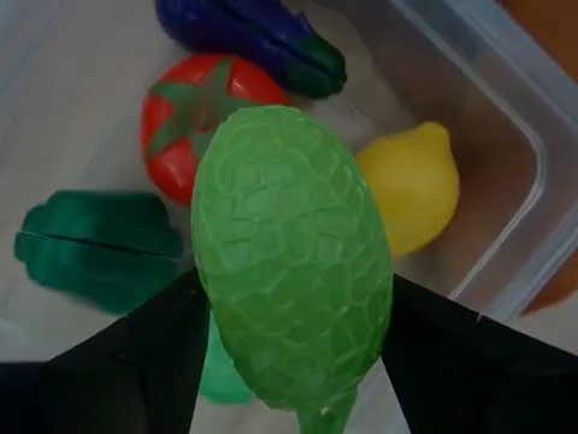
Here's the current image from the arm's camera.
Operator: Between the red tomato at (176, 115) and the yellow lemon at (413, 181), which is at greater depth?
Robot: The yellow lemon.
Operator: Which sits in front relative to the camera, the tupperware at (576, 158) or the point at (565, 392)?
Robot: The point at (565, 392).
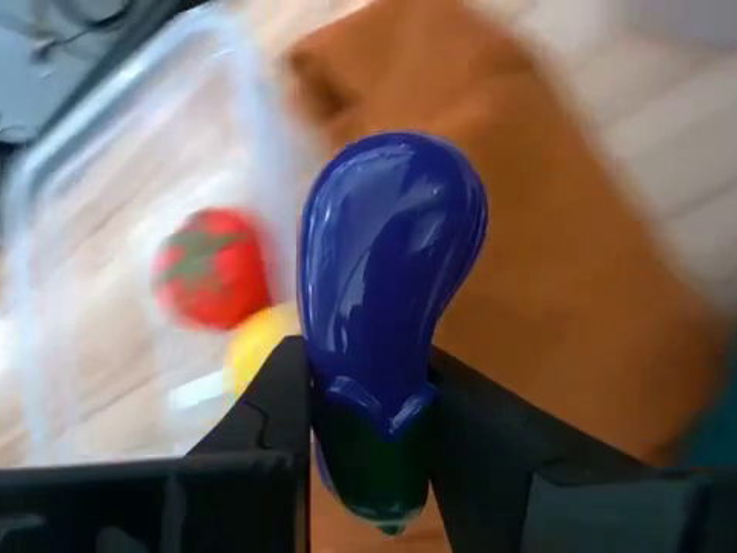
Operator: Between the glossy dark purple toy eggplant at (390, 263) and the point at (114, 292), which is at greater depth?
Robot: The point at (114, 292).
Operator: Which sits in front relative to the camera, the point at (118, 424) or the point at (350, 297)?
Robot: The point at (350, 297).
